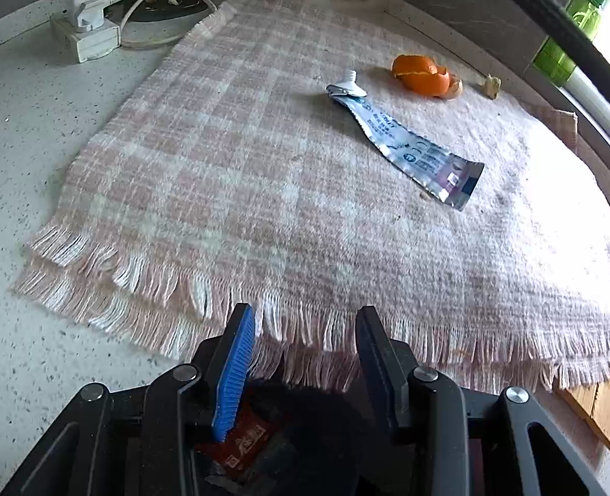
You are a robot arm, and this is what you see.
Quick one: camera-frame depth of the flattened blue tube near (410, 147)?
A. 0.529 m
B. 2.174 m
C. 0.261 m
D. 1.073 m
C.
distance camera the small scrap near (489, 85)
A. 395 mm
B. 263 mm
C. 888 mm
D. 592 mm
A.
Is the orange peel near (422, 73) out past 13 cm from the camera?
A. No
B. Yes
B.
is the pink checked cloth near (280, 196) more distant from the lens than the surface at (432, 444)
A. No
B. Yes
B.
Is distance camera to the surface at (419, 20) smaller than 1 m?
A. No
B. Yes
B.
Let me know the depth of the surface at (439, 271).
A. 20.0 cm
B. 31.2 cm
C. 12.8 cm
A.
